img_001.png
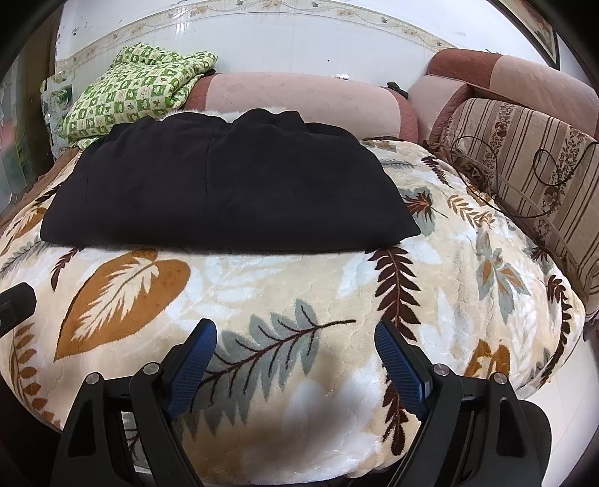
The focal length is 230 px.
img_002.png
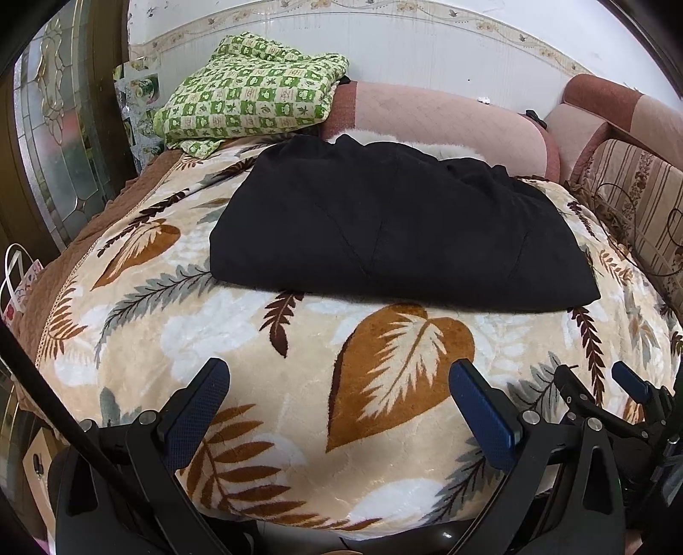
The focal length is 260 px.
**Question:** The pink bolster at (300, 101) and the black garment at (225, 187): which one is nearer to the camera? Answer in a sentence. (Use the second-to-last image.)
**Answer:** Out of the pink bolster at (300, 101) and the black garment at (225, 187), closest to the camera is the black garment.

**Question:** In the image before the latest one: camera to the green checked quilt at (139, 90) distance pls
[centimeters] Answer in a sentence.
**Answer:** The camera depth at the green checked quilt at (139, 90) is 39.4 cm.

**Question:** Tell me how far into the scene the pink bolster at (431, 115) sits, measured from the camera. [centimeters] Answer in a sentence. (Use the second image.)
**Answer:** The pink bolster at (431, 115) appears at a camera distance of 57.5 cm.

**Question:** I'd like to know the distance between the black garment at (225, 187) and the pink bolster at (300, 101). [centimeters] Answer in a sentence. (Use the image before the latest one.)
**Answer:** distance from the black garment at (225, 187) to the pink bolster at (300, 101) is roughly 55.7 cm

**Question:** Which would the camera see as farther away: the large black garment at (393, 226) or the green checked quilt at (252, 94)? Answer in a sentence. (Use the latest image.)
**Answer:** Measured from the camera, the farther of the large black garment at (393, 226) and the green checked quilt at (252, 94) is the green checked quilt.

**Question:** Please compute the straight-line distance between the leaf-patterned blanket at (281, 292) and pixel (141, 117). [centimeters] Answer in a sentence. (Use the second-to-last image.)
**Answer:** The leaf-patterned blanket at (281, 292) and pixel (141, 117) sit about 66.9 cm from each other.

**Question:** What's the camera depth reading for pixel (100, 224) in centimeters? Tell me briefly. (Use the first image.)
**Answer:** The range from the camera to pixel (100, 224) is 17.2 cm.

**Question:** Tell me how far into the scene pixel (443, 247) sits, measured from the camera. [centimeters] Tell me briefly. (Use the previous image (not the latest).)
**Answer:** The camera is separated from pixel (443, 247) by 25.9 cm.

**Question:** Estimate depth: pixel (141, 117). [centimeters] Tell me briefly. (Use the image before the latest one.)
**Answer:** The distance between the lens and pixel (141, 117) is 45.8 cm.

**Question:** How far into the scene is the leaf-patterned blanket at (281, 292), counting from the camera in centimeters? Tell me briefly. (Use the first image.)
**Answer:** The depth of the leaf-patterned blanket at (281, 292) is 19.1 cm.

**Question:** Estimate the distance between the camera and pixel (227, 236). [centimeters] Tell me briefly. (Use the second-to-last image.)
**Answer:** The range from the camera to pixel (227, 236) is 19.9 cm.

